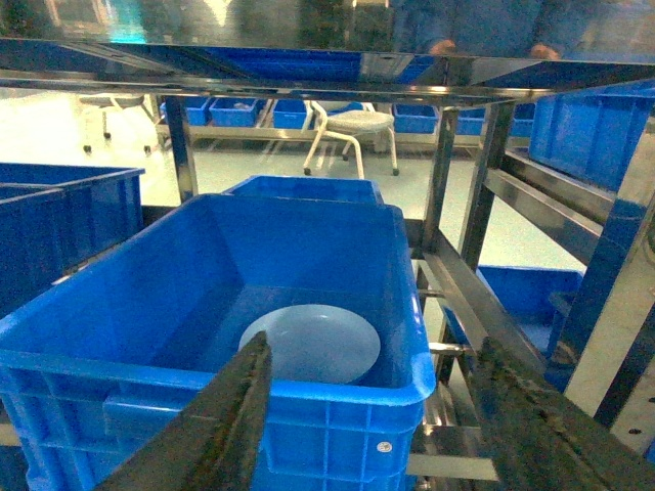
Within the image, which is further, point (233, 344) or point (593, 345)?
point (233, 344)

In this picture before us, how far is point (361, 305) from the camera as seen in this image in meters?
0.680

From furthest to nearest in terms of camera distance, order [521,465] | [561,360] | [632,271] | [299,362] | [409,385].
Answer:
[299,362] → [561,360] → [632,271] → [409,385] → [521,465]

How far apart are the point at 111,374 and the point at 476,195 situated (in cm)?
92.6

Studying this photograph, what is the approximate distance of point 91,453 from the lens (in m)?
0.309

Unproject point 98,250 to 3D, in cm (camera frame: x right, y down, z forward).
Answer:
(-54.2, -1.0, 95.0)

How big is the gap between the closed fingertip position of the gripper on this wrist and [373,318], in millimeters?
552

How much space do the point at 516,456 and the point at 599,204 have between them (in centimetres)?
68.2

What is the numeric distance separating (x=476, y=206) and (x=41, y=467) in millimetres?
958

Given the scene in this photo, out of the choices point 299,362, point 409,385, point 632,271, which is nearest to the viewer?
point 409,385

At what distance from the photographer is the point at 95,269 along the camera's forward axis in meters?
0.398

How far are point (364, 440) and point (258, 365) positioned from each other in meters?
0.210

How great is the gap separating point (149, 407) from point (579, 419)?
0.259 m

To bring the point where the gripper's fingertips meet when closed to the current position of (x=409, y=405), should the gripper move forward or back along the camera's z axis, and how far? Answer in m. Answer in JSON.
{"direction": "forward", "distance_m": 0.155}

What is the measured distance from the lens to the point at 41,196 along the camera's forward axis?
0.713 metres

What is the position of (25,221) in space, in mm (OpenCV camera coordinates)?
(-521, -56, 694)

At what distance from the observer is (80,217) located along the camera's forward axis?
866mm

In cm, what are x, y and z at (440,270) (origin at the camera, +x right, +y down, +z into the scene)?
(25.2, 3.8, 96.0)

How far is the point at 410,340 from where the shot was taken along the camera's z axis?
317 mm

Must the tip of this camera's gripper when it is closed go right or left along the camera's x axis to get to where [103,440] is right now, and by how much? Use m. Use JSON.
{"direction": "left", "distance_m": 0.177}

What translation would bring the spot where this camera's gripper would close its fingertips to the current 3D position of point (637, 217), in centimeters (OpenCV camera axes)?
(22.7, -5.2, 21.4)

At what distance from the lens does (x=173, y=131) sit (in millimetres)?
1015

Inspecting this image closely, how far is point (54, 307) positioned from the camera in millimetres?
346

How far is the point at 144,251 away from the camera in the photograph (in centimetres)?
48.5

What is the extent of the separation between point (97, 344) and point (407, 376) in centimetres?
30.4

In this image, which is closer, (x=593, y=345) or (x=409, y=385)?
(x=409, y=385)

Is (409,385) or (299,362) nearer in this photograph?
(409,385)
